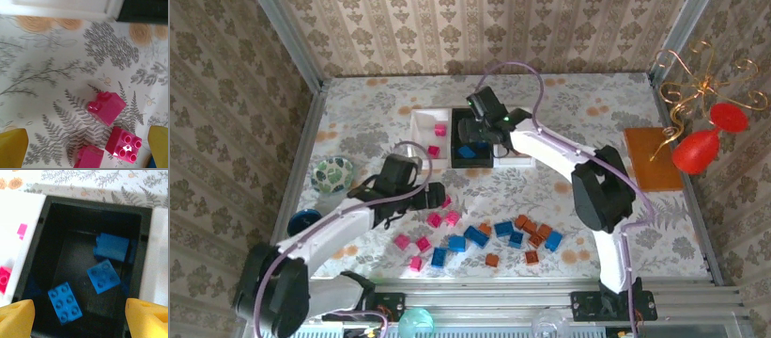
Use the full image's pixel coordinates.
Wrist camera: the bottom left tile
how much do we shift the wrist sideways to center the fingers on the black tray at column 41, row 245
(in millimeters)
left 43
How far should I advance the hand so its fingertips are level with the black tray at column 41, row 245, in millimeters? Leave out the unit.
77
